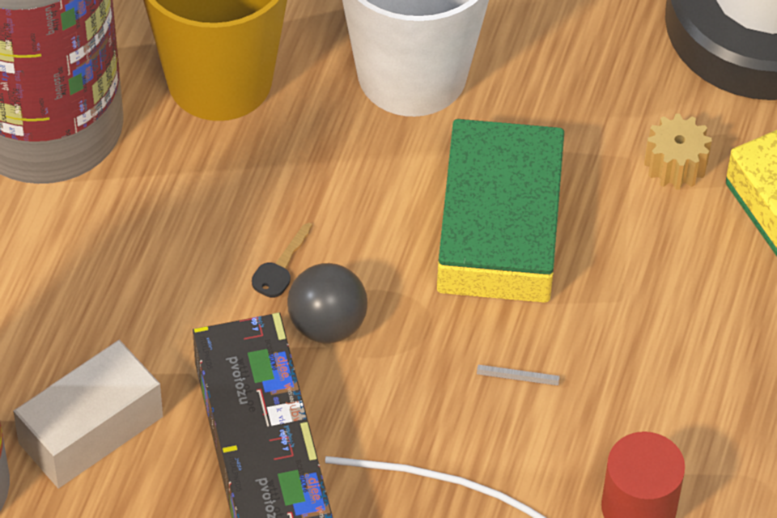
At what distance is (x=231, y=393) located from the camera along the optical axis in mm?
1567

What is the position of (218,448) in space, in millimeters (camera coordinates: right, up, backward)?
(-88, -98, -1569)

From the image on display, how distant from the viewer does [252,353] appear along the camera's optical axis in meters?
1.58

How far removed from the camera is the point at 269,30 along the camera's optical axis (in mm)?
1645

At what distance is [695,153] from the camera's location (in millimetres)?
1672

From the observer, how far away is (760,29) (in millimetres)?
1704

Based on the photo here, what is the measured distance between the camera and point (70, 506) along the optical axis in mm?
1570

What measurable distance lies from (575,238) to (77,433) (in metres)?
0.30

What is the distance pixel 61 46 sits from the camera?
1.59m

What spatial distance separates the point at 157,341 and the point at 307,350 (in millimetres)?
80

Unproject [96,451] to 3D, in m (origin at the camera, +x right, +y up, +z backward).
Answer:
(-0.151, -0.100, -1.574)

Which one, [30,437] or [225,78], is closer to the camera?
[30,437]

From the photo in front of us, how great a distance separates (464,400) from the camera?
1.61 m

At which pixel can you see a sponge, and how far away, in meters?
[501, 210], 1.635 meters

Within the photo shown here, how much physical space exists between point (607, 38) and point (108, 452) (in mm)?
388

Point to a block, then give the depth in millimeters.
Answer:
(88,413), 1559 millimeters

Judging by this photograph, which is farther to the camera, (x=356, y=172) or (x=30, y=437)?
(x=356, y=172)

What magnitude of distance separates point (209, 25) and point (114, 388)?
0.20m
